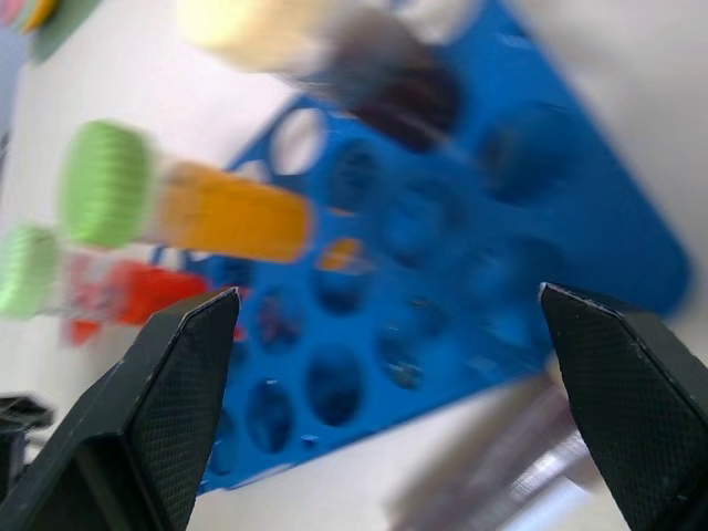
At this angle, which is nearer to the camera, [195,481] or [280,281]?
[195,481]

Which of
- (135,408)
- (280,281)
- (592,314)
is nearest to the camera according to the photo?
(135,408)

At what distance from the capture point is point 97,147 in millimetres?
111

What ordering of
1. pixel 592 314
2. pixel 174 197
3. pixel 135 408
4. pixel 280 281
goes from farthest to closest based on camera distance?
pixel 280 281 → pixel 174 197 → pixel 592 314 → pixel 135 408

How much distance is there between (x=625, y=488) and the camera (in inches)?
2.75

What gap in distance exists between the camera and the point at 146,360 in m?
0.06

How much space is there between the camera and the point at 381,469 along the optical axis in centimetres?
16.5

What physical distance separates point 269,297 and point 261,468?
0.07m

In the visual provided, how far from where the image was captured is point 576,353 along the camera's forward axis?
8.5 cm

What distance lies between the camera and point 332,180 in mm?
164

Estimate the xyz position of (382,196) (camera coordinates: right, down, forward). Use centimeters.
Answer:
(1.1, -2.3, 14.9)

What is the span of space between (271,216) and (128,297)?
3.13 inches

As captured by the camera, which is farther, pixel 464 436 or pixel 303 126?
pixel 303 126

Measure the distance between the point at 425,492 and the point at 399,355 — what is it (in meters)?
0.05

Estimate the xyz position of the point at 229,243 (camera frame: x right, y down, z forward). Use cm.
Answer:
(-3.8, -0.6, 13.9)

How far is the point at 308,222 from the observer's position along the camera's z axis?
0.519ft

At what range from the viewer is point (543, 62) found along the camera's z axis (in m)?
0.12

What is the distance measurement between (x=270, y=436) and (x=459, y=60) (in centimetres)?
15.1

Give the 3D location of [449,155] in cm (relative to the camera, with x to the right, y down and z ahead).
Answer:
(3.0, -3.2, 13.1)

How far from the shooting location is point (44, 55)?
566 millimetres

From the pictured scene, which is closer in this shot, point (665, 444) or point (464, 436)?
point (665, 444)

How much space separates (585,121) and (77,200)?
0.13 metres

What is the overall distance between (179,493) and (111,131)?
8.7 centimetres
